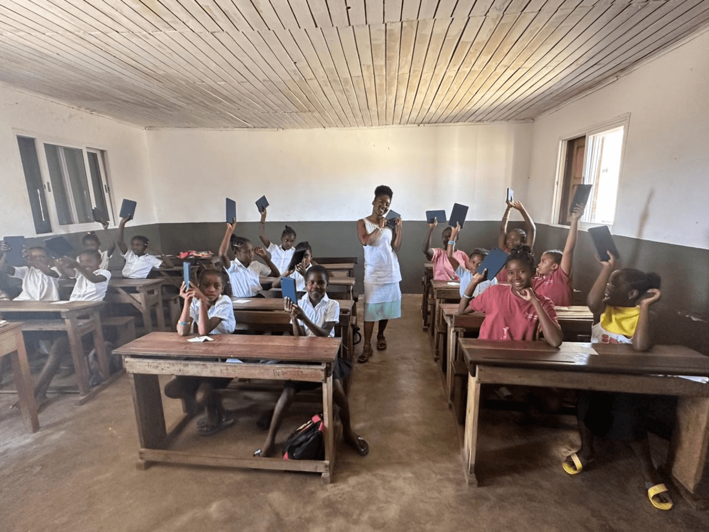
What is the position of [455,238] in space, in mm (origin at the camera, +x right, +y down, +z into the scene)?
(1143, -316, 3779)

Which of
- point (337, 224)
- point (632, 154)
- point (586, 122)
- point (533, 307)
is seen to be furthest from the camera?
point (337, 224)

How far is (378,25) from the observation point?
2445mm

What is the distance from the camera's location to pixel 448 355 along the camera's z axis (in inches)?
111

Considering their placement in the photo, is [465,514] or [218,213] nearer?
[465,514]

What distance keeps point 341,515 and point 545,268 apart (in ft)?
7.62

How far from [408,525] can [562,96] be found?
16.2ft

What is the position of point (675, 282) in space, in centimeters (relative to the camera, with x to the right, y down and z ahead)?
(263, 13, 274)

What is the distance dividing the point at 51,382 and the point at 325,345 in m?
3.12

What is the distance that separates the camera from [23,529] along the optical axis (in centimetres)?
173

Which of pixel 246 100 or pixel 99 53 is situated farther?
pixel 246 100

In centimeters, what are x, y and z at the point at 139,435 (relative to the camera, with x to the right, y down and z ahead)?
(-138, 109, 214)

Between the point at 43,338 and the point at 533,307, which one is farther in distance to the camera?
the point at 43,338

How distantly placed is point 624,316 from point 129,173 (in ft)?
22.4

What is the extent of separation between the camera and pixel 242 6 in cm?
216

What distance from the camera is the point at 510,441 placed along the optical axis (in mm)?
2348

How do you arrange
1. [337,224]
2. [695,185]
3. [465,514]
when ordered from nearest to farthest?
[465,514]
[695,185]
[337,224]

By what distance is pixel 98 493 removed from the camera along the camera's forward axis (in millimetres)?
1946

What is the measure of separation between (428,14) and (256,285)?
9.47 ft

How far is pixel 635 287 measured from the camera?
2.02 m

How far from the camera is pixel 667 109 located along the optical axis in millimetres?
2814

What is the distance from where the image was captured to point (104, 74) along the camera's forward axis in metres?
3.36

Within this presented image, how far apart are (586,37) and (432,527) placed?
3584 mm
